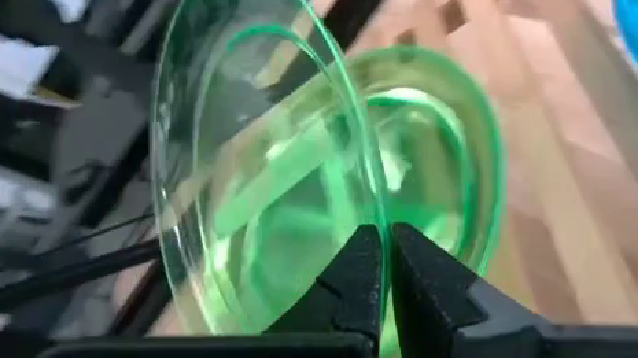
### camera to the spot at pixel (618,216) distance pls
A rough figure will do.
125 millimetres

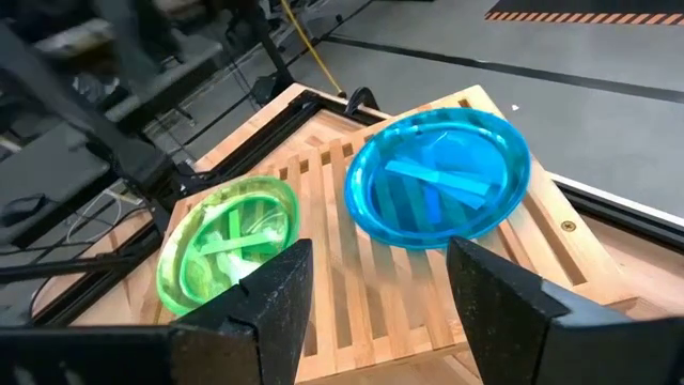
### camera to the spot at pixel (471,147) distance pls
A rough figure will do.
321 millimetres

